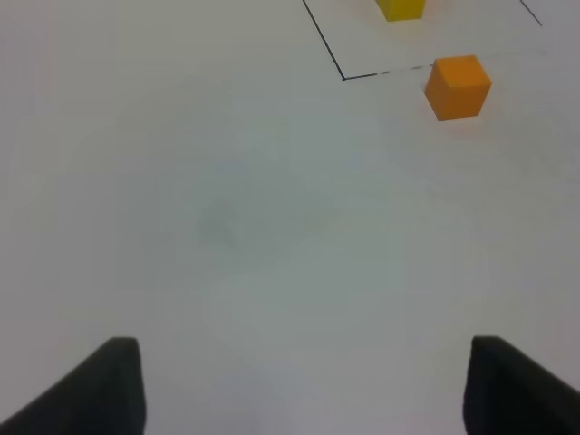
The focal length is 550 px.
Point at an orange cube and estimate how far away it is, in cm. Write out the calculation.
Pixel: (458, 86)
Opposite edges: (424, 91), (491, 83)
Span in the image = √((491 − 424)² + (91 − 83)²) = 67 px
Physical span ≈ 6.4 cm
Distance from the camera = focal length × physical span ÷ span in the image = 550 × 6.4 ÷ 67 = 52.5 cm
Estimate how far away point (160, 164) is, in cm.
47.6
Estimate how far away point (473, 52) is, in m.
0.576
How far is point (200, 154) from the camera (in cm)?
48.3
